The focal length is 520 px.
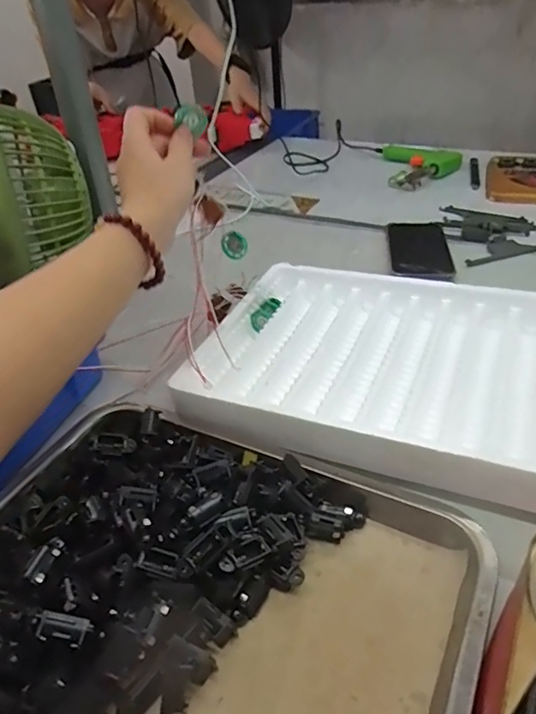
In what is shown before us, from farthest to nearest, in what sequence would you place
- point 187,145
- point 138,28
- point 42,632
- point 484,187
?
point 138,28, point 484,187, point 187,145, point 42,632

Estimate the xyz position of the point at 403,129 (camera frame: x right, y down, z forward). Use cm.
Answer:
(60.1, -100.7, 231.5)

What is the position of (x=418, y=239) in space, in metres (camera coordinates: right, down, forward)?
(0.207, -0.162, 0.719)

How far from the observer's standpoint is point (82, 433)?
457 mm

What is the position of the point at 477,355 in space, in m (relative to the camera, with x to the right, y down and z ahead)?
(0.196, -0.001, 0.488)

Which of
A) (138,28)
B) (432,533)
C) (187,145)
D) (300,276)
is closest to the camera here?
(432,533)

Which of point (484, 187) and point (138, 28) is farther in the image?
point (138, 28)

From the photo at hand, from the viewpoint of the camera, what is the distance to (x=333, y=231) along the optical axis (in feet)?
2.593

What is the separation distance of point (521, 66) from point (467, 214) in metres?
1.716

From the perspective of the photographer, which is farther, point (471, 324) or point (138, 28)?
point (138, 28)

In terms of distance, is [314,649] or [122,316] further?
[122,316]

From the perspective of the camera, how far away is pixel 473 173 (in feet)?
3.031

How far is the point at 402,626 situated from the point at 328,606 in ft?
0.152

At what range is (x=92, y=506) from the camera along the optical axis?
36.8cm

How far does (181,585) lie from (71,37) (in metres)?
0.595

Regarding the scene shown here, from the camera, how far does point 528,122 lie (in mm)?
2111

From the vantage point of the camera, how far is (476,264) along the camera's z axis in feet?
2.190

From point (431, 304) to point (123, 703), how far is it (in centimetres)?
44.3

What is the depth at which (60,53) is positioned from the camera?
0.580 meters

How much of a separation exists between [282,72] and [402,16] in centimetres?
53.1

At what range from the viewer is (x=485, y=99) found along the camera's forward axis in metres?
2.161

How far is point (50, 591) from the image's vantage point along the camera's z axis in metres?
0.316

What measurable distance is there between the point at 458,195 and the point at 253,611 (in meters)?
0.761
